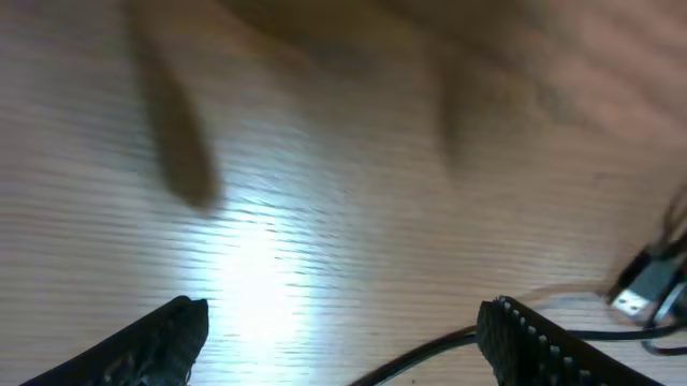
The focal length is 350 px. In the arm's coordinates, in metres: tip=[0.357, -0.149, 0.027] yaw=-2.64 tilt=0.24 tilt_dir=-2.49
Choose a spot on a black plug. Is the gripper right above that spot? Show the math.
Black plug: pixel (641, 292)
Where the gripper would land: (320, 245)
Gap right in the picture ≈ 0.168 m
Gap up in the picture ≈ -0.051 m
Picture right, in the arm's axes = (cos(yaw), sin(yaw)) = (cos(-2.64), sin(-2.64)) = (-0.877, -0.481)
Picture up, in the arm's axes = (-sin(yaw), cos(yaw)) = (0.481, -0.877)
Move = gap right × picture right + gap up × picture up = 0.168 × (-0.877, -0.481) + (-0.051) × (0.481, -0.877) = (-0.172, -0.036) m
Target = tip + move = (0.357, -0.149) + (-0.172, -0.036) = (0.185, -0.185) m
Length of the move = √((-0.172)² + (-0.036)²) = 0.176 m
Lined up (within 0.02 m)? 0.176 ≥ 0.02, so no
